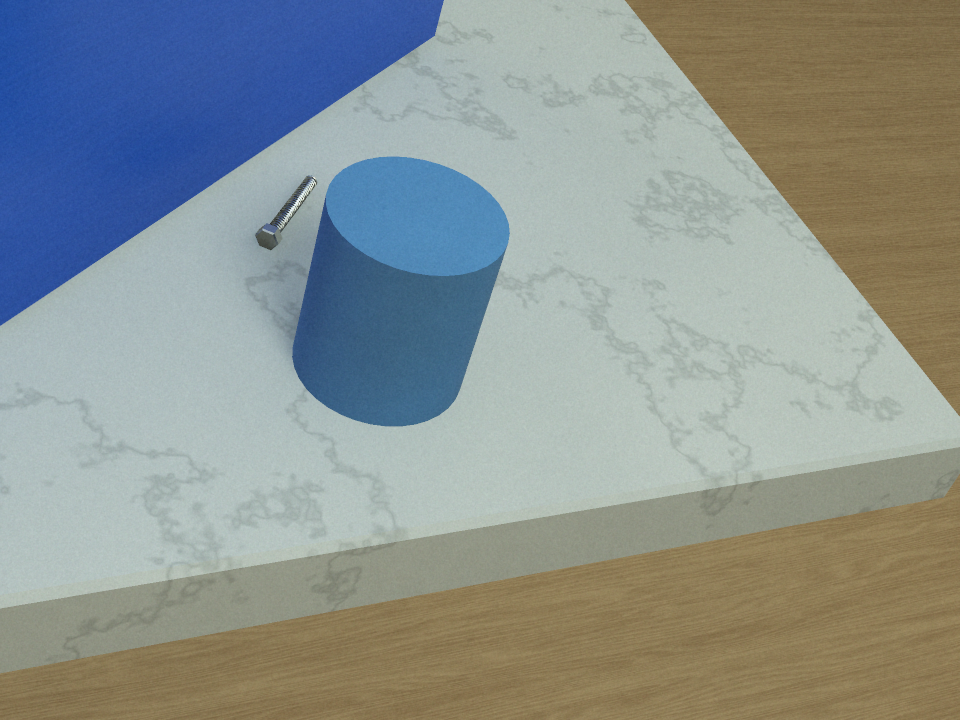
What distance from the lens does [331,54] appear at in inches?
17.91

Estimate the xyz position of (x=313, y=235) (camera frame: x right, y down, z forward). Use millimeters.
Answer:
(-48, -36, 427)

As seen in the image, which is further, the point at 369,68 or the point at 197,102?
the point at 369,68

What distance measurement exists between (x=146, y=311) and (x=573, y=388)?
0.115 m

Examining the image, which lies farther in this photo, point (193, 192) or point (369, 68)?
point (369, 68)

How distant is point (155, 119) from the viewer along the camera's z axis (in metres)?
0.383

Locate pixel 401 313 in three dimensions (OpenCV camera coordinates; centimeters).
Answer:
(-1.9, -1.1, 35.3)

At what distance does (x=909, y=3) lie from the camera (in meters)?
2.210

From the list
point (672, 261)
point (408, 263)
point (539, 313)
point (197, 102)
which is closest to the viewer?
point (408, 263)

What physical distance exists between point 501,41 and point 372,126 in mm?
81

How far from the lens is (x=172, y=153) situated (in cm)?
40.0

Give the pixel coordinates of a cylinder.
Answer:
(397, 289)

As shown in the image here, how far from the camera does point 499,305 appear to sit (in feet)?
1.394

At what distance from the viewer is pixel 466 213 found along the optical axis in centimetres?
36.6

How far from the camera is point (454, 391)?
386 mm

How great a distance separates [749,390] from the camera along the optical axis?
0.425 metres

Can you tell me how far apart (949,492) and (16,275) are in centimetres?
121.6

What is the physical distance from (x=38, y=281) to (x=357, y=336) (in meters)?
0.083
